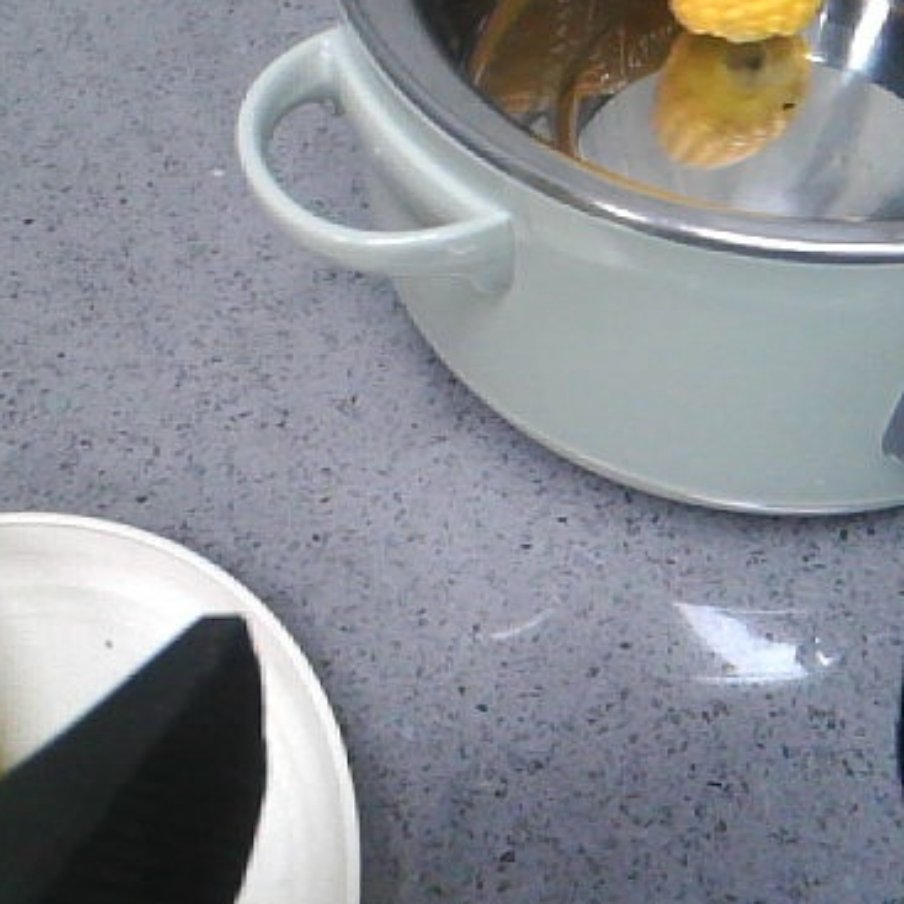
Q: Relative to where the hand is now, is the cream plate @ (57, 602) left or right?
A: Left.
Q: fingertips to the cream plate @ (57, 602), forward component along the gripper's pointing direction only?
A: 187 millimetres.
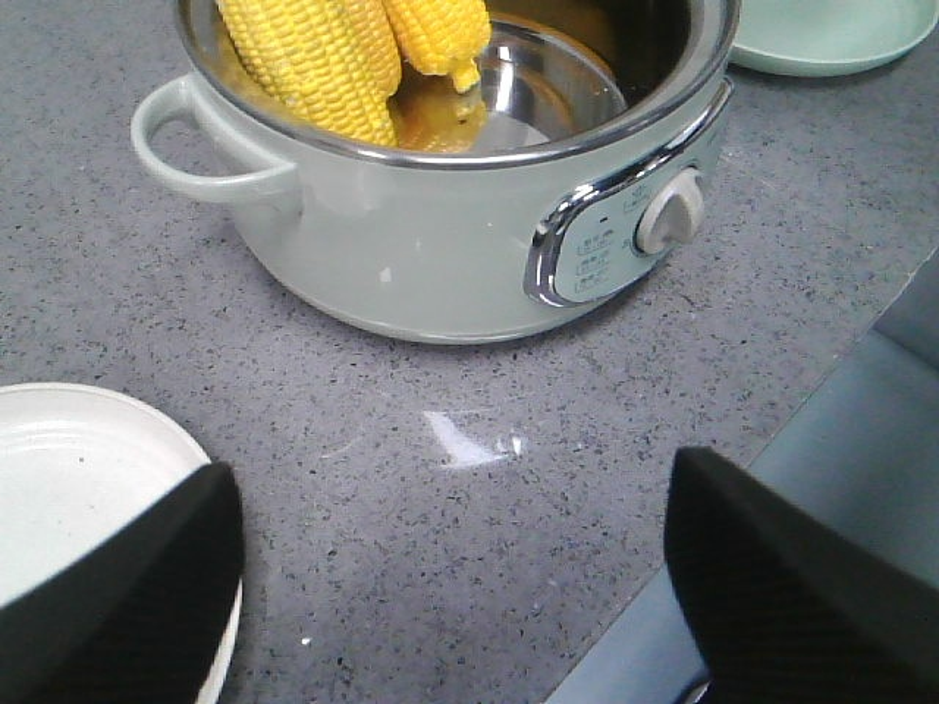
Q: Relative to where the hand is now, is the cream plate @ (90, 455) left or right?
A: Left.
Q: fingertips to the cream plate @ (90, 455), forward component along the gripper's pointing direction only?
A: 180 millimetres.
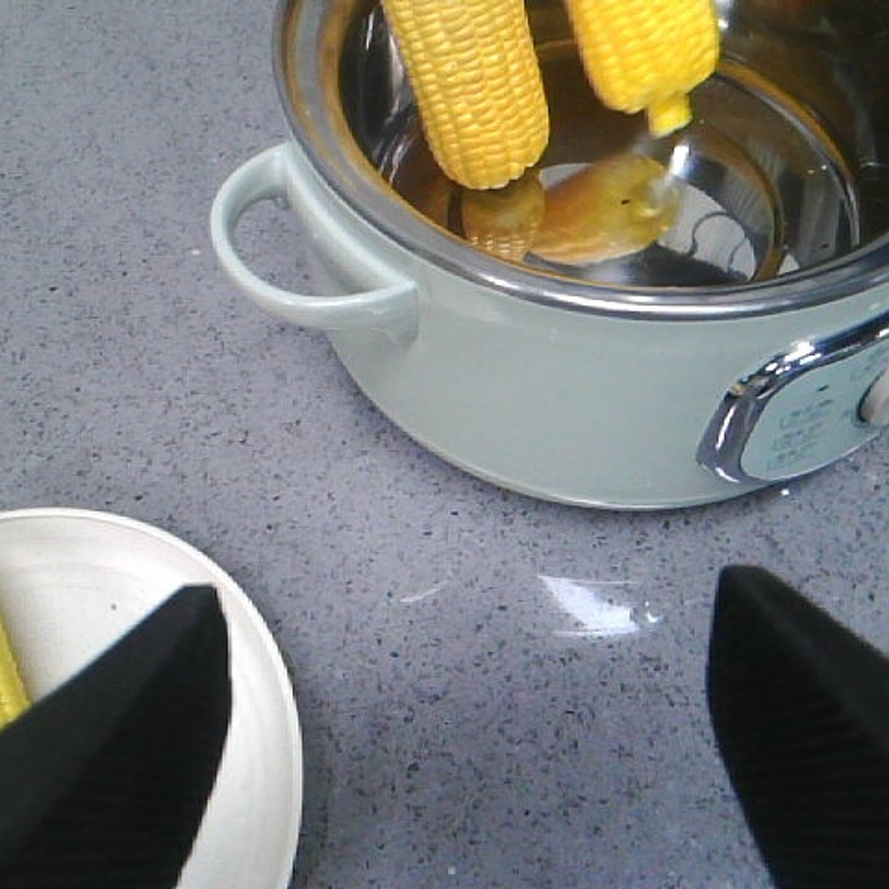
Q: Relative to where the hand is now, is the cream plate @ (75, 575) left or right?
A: Left.
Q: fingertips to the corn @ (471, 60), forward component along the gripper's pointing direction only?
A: 237 millimetres.
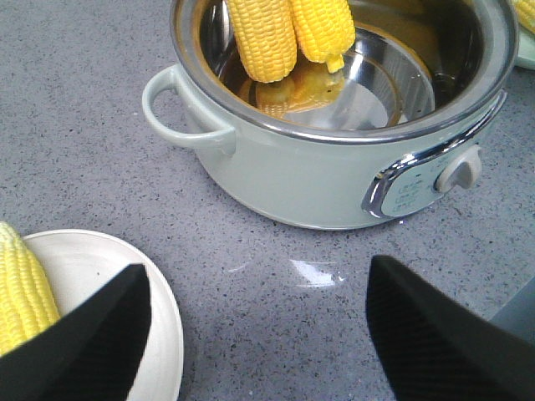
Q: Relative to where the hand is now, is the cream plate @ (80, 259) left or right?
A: Left.
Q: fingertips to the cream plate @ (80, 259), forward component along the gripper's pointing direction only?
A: 187 millimetres.
